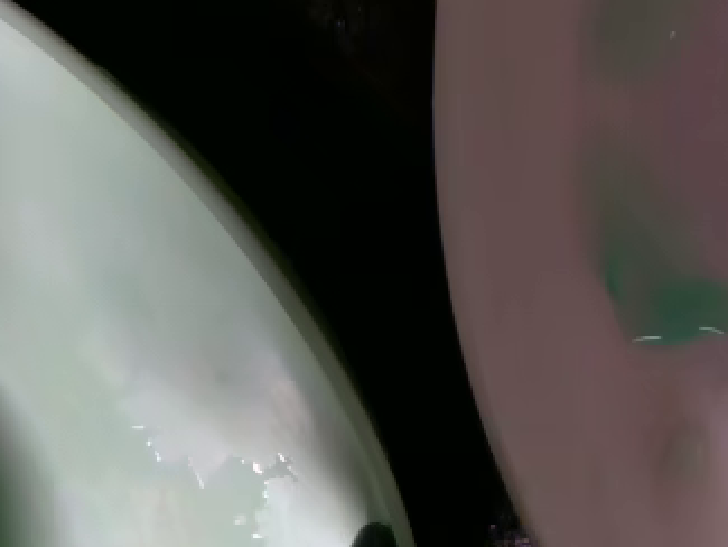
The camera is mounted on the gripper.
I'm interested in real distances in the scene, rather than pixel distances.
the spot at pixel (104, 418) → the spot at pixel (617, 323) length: 7.4 centimetres.
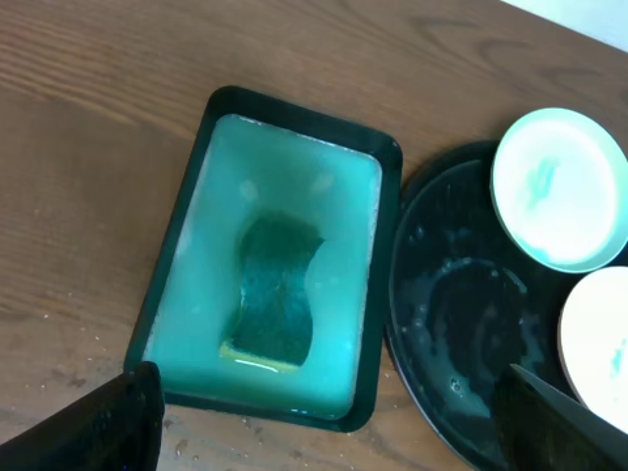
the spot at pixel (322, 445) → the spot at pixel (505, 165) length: 34.0 centimetres.
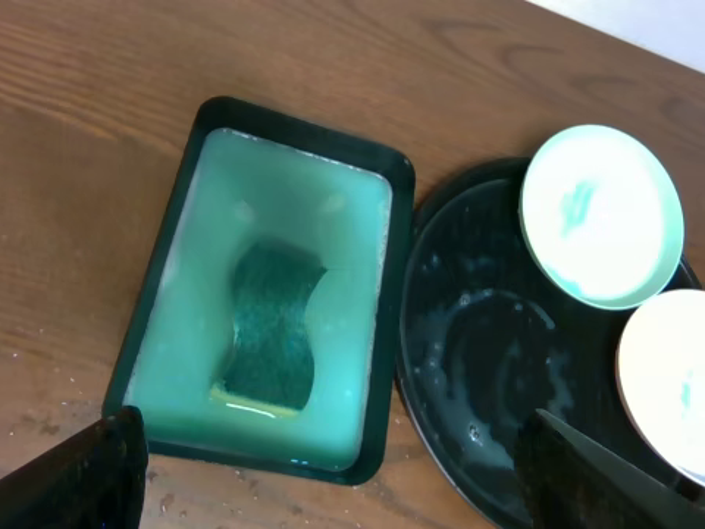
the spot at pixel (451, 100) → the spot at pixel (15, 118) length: 39.9 centimetres.
